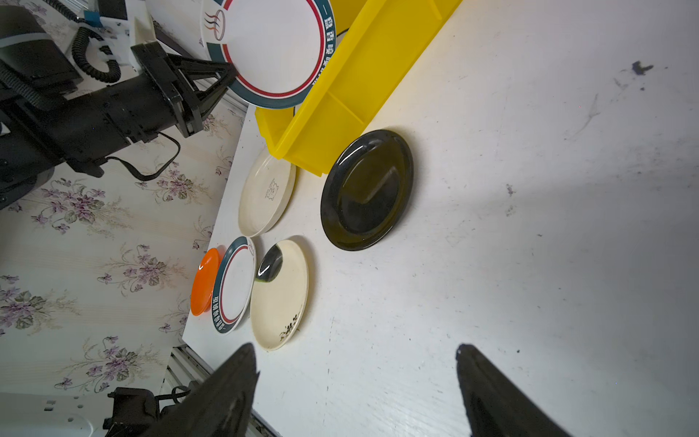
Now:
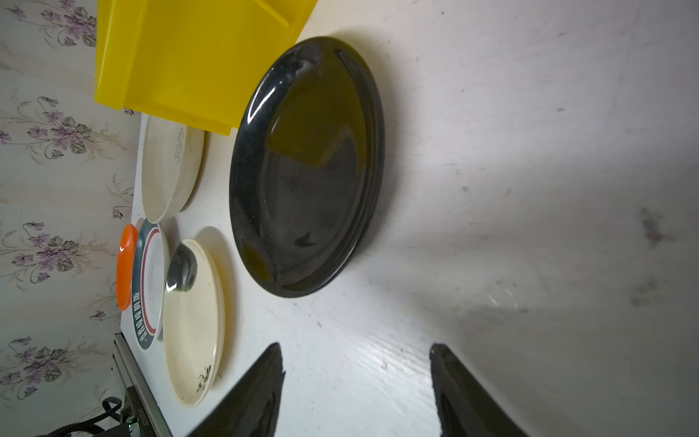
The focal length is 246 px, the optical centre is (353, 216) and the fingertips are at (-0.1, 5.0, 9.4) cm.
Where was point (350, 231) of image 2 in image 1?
[395, 214]
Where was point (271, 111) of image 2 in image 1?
[353, 160]
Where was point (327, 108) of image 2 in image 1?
[384, 159]
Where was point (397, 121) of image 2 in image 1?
[418, 163]
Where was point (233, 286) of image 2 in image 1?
[313, 267]
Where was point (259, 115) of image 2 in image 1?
[346, 161]
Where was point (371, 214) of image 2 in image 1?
[405, 204]
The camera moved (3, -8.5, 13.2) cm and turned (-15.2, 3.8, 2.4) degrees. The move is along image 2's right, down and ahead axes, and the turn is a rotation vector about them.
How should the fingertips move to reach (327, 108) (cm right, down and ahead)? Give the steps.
Same point in image 1: (384, 159)
Lens distortion: small
Without the rotation = (384, 159) rotated by (15.2, -3.8, -2.4) degrees = (366, 83)
Parallax in x = 366 − 327 = 39 px
Pixels from centre = 366 − 353 = 13 px
Depth = (focal length × move right − pixels from centre × move ahead) / parallax = (246 × 3 − 13 × 13.2) / 39 = (738 − 171.6) / 39 = 566.4 / 39 = 14.5 cm
Right of the camera ≈ -1.6 cm
Down from the camera ≈ -6.0 cm
From the fingertips = (right, down, depth) − fingertips = (-1.6, -6.0, 14.5) − (-0.1, 5.0, 9.4) = (-1.5, -11.0, 5.1) cm
Would closing now pinch that exact spot? no
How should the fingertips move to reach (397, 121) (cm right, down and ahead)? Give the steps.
Same point in image 1: (418, 163)
Lens distortion: small
Without the rotation = (418, 163) rotated by (15.2, -3.8, -2.4) degrees = (402, 88)
Parallax in y = 88 − 121 = -33 px
Pixels from centre = 88 − 216 = -128 px
Depth = (focal length × move down − pixels from centre × move ahead) / parallax = (246 × (-8.5) − (-128) × 13.2) / (-33) = (-2091 − (-1689.6)) / (-33) = -401.4 / (-33) = 12.2 cm
Right of the camera ≈ 2.1 cm
Down from the camera ≈ -4.4 cm
From the fingertips = (right, down, depth) − fingertips = (2.1, -4.4, 12.2) − (-0.1, 5.0, 9.4) = (2.2, -9.4, 2.8) cm
Would closing now pinch that exact spot? no
